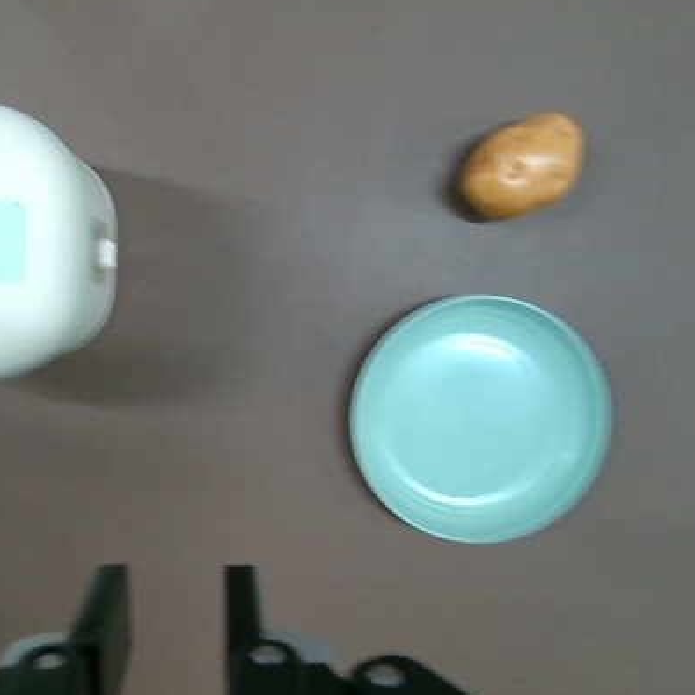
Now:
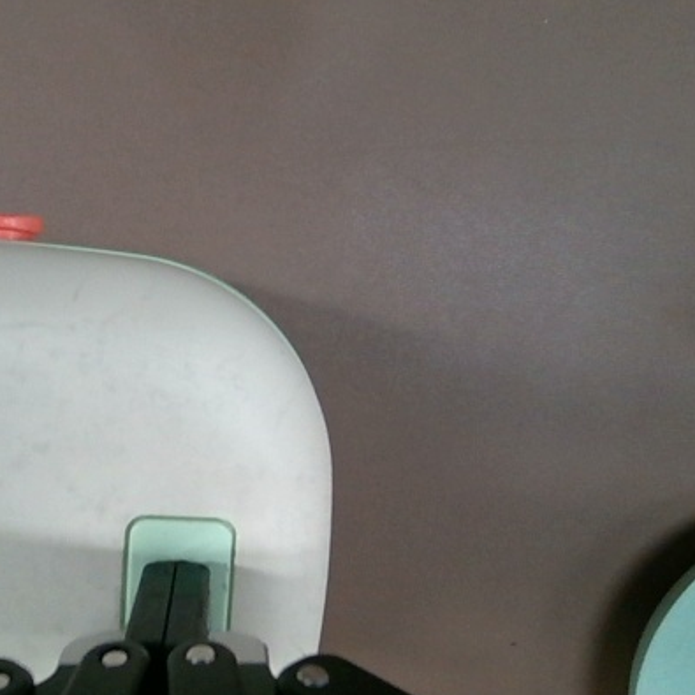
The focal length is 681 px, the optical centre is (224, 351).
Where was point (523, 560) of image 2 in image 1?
[291, 336]
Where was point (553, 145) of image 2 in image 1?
[292, 69]
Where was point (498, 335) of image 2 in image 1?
[265, 189]
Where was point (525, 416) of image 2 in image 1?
[285, 241]
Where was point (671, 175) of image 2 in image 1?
[369, 85]
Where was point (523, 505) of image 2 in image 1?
[288, 299]
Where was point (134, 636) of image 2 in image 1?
on the gripper
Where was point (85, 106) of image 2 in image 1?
[8, 59]
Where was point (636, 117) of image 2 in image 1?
[343, 50]
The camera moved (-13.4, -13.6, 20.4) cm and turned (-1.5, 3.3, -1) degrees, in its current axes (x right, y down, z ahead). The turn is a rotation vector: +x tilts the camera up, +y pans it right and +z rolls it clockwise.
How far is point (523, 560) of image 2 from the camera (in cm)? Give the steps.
Match in image 1: (291, 336)
Lens distortion: small
Without the rotation = (291, 336) rotated by (1.5, -3.3, 1) degrees = (252, 319)
Disparity in x = 252 − 523 = -271 px
Pixels from centre = 252 − 224 = 28 px
Depth = (focal length × move right − pixels from centre × move ahead) / disparity = (681 × (-13.4) − 28 × 20.4) / (-271) = (-9125.4 − 571.2) / (-271) = -9696.6 / (-271) = 35.8 cm
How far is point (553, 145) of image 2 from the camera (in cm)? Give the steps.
Match in image 1: (292, 69)
Lens distortion: small
Without the rotation = (292, 69) rotated by (1.5, -3.3, 1) degrees = (258, 50)
Disparity in x = 258 − 553 = -295 px
Pixels from centre = 258 − 224 = 34 px
Depth = (focal length × move right − pixels from centre × move ahead) / disparity = (681 × (-13.4) − 34 × 20.4) / (-295) = (-9125.4 − 693.6) / (-295) = -9819 / (-295) = 33.3 cm
